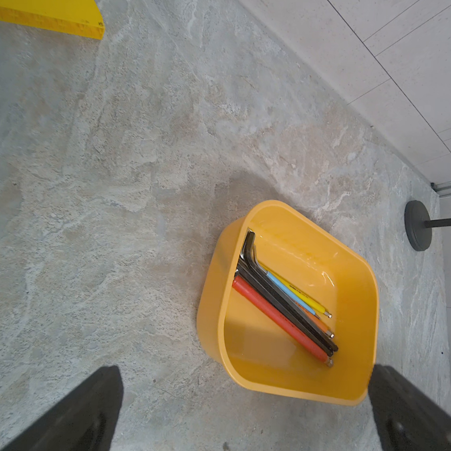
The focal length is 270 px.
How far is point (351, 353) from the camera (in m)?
0.351
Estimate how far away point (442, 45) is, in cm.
40.9
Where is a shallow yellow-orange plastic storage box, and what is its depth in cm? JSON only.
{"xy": [270, 365], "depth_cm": 31.0}
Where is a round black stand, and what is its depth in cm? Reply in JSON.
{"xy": [416, 214], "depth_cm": 61.3}
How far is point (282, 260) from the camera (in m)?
0.346
